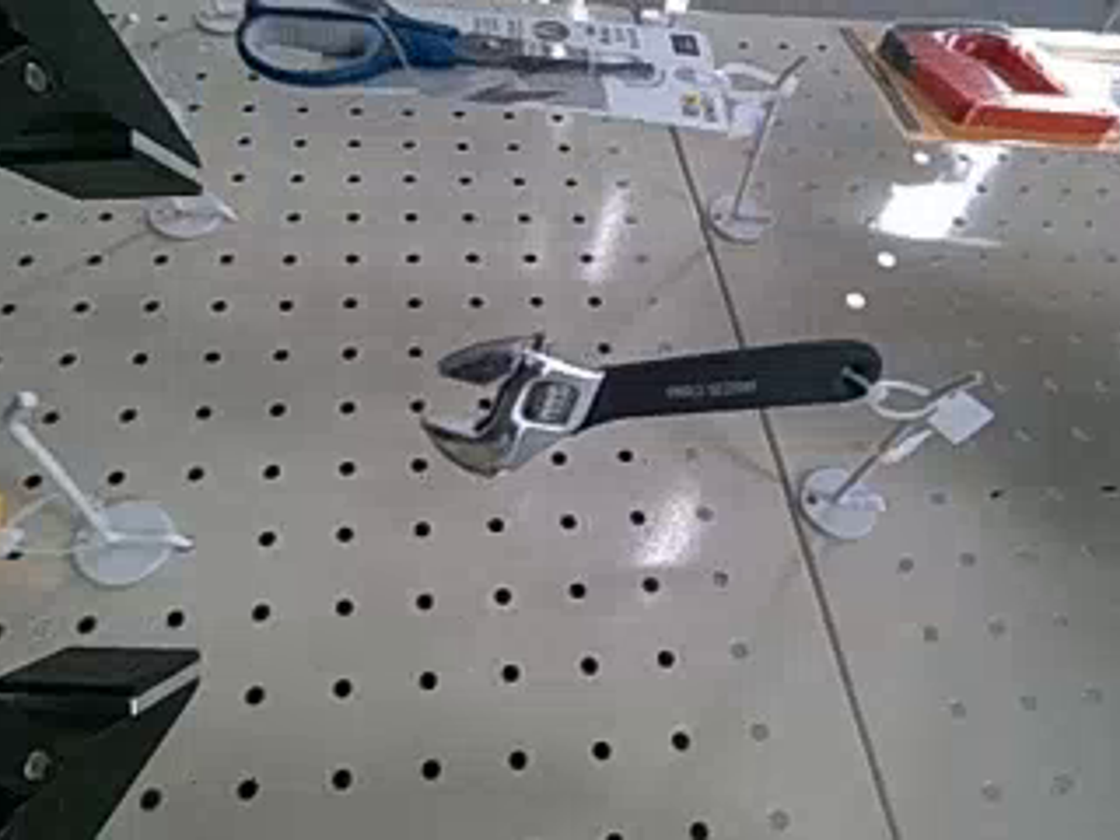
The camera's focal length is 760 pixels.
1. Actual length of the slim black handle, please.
3.5 inches
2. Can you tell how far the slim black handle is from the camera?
9.2 inches
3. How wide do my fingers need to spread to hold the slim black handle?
0.7 inches
